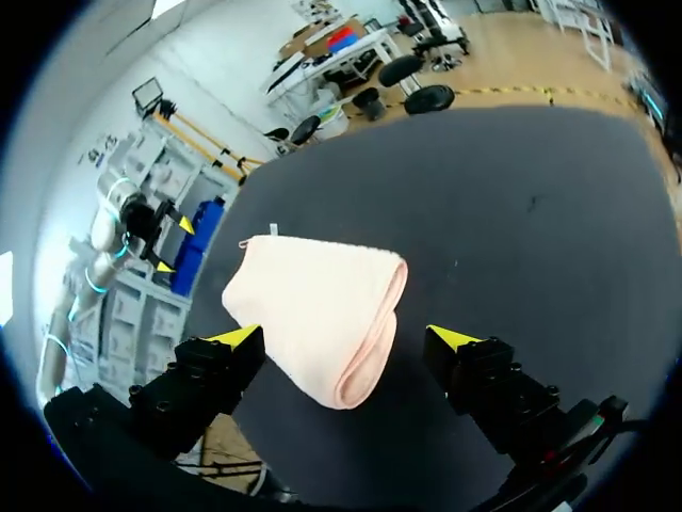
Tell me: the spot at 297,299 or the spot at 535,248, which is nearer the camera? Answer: the spot at 535,248
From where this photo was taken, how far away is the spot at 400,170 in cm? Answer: 33 centimeters
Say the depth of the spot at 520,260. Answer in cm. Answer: 17 centimeters
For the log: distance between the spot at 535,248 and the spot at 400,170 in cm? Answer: 23 centimeters
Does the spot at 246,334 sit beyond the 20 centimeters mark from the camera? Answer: no
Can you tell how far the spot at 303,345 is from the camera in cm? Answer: 25 centimeters
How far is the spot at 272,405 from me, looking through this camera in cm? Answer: 29 centimeters
